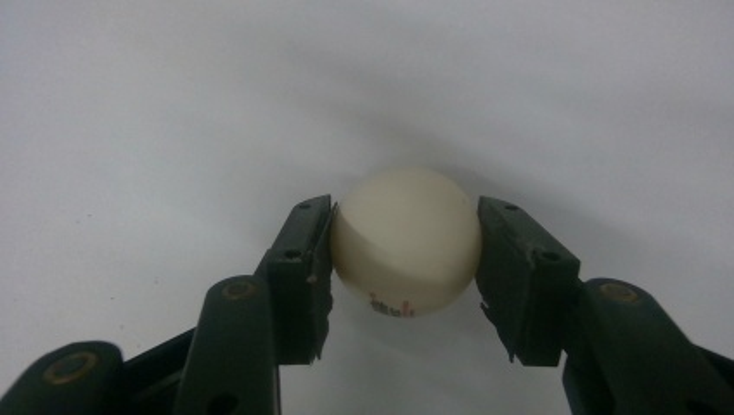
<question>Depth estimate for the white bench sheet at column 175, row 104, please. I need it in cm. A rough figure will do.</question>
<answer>approximately 14cm</answer>
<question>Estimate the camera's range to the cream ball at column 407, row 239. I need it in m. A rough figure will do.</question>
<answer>approximately 0.08m</answer>
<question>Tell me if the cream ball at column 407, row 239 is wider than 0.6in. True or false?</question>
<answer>true</answer>
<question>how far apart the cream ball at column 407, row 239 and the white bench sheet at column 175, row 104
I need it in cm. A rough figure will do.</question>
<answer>approximately 11cm</answer>
